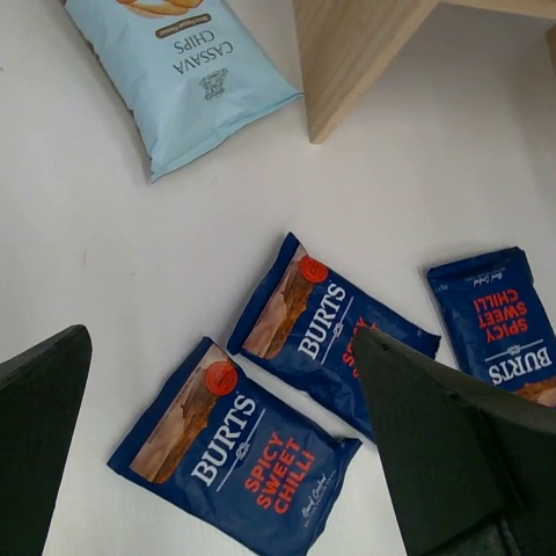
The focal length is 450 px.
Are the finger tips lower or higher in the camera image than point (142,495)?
higher
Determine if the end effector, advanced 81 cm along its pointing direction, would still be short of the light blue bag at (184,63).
no
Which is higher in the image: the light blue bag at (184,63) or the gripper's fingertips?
the light blue bag at (184,63)
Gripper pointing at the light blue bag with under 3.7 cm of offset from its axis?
no
